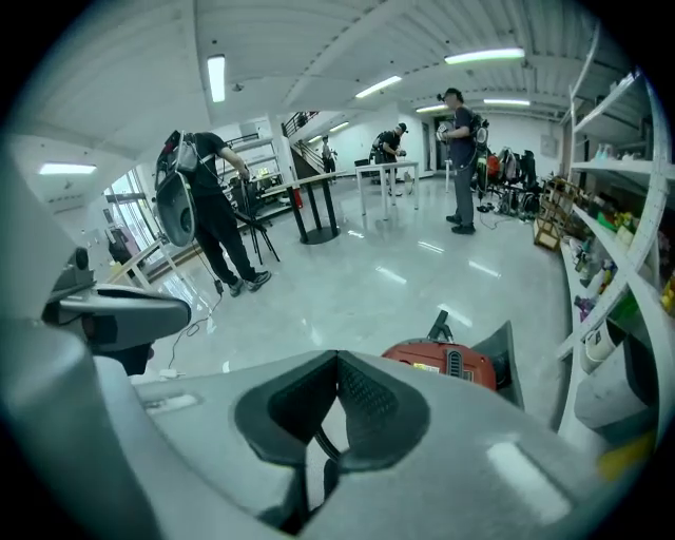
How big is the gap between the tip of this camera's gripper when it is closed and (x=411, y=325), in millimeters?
883

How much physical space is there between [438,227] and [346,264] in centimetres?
131.0

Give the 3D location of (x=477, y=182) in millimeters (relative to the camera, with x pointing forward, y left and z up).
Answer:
(2925, -3465, 2252)

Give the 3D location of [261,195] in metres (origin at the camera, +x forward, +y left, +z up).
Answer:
(3.093, 1.698, 1.693)

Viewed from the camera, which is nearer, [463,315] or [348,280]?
[463,315]

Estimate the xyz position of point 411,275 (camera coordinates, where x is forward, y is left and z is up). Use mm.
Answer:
(1170, -566, -23)

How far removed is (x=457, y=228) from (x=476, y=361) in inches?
73.56

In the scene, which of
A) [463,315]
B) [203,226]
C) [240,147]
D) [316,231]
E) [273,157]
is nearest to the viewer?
[463,315]

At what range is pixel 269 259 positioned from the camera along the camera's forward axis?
1.832 metres

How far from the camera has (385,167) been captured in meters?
1.780

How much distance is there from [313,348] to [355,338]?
24.5cm

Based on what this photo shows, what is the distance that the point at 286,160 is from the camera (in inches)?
139.42

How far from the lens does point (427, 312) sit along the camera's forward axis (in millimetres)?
880

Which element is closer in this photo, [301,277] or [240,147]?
[301,277]

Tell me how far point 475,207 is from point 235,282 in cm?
375.1

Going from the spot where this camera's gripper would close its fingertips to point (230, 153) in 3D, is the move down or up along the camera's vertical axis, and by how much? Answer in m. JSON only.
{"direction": "up", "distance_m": 0.935}

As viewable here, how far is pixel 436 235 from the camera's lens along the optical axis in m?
1.615

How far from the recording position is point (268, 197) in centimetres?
369.9

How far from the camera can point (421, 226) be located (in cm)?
186.5

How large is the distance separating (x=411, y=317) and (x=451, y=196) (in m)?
3.457

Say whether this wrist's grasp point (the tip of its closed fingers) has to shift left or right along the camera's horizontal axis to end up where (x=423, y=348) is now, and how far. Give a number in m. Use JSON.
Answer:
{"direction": "right", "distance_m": 0.213}

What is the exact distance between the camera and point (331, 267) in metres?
1.464

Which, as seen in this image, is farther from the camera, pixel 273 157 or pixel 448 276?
pixel 273 157

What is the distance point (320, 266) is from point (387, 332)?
900 mm

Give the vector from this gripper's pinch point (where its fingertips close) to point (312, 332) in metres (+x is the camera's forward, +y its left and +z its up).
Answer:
(0.823, 0.151, -0.311)

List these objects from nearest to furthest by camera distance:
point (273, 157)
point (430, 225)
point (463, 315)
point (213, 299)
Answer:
point (463, 315) < point (213, 299) < point (430, 225) < point (273, 157)

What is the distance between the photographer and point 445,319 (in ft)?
2.577
